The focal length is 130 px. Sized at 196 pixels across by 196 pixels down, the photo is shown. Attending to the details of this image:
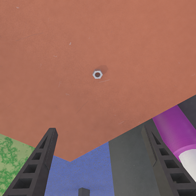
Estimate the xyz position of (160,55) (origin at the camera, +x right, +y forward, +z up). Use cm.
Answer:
(8.9, 18.8, 6.0)

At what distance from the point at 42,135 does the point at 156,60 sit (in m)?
0.268

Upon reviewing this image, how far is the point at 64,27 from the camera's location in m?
0.160

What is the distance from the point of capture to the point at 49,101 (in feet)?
0.763

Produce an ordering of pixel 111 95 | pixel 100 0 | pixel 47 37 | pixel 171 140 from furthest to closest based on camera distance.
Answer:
1. pixel 171 140
2. pixel 111 95
3. pixel 47 37
4. pixel 100 0

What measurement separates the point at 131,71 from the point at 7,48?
0.565ft

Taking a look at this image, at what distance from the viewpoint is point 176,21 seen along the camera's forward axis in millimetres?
161

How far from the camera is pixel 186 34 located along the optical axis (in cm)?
17.1

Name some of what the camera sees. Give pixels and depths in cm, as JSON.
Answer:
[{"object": "nut", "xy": [97, 76], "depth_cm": 20.1}]

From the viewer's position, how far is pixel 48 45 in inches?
6.78

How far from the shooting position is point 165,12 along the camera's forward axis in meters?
0.154

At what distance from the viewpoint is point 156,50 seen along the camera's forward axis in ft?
0.599

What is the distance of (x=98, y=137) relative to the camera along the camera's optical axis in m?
0.307

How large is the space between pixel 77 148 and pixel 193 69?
0.953 feet

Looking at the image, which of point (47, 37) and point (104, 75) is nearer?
point (47, 37)

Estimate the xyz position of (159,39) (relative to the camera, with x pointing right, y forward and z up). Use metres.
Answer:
(0.081, 0.174, 0.076)

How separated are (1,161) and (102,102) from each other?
0.393 meters

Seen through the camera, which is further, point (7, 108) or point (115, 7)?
point (7, 108)
